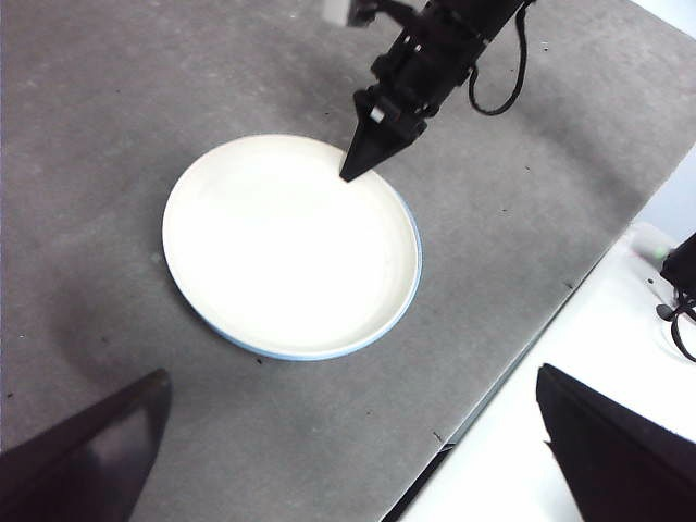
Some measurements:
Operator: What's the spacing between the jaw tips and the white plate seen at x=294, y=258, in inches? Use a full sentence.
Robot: The distance from the fingertips to the white plate seen at x=294, y=258 is 12.5 in.
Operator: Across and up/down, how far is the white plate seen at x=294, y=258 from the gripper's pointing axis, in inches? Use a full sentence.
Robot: To center the white plate seen at x=294, y=258 on the tool axis, the gripper moves 2.2 in left and 3.1 in down.
